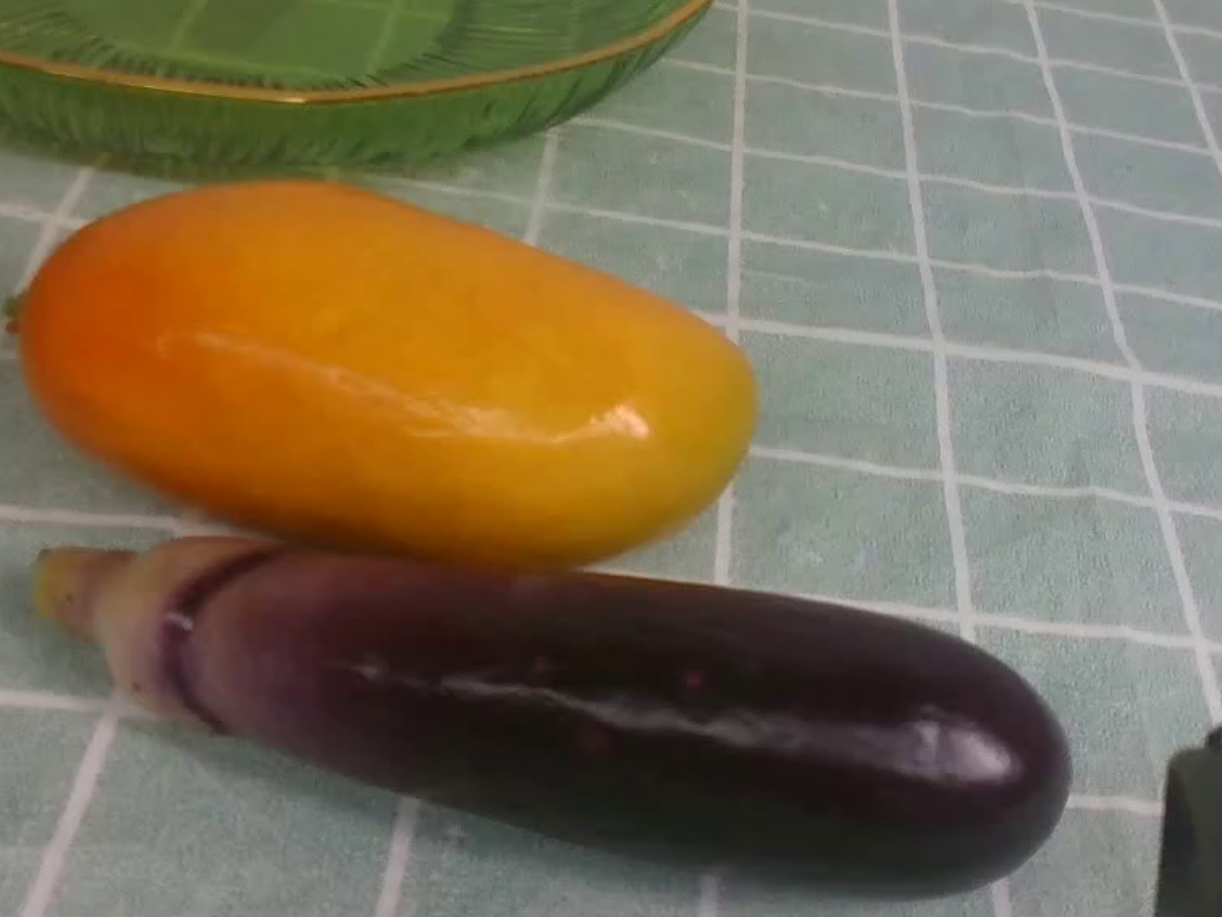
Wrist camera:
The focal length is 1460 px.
- Across the image, toward the eggplant @ [773, 736], which way does the mango @ [364, 376] need to go? Left or right?
- Right.
- Is the width of the eggplant @ [773, 736] over 2.4 cm?
- Yep.
- For the mango @ [364, 376] to reach the eggplant @ [773, 736], which vertical direction in the image does it need to move?
- Down.
